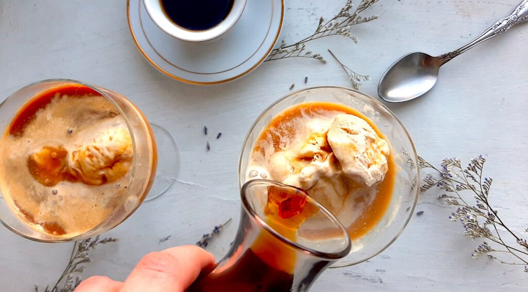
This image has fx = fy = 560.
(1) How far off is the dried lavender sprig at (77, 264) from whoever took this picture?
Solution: 41.2 centimetres
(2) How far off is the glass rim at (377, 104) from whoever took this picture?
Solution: 36.7 centimetres
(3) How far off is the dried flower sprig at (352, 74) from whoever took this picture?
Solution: 41.1 centimetres
